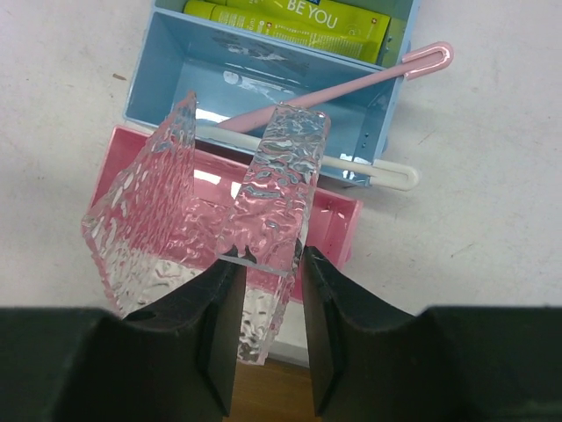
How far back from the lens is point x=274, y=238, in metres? Roughly 0.130 metres
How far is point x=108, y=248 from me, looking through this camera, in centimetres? Roughly 15.0 centimetres
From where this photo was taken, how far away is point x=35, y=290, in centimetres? Roughly 29.3 centimetres
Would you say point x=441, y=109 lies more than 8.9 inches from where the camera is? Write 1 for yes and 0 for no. 1
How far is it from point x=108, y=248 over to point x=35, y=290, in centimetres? Roughly 20.3 centimetres
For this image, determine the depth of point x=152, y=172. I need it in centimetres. Roughly 17.5 centimetres
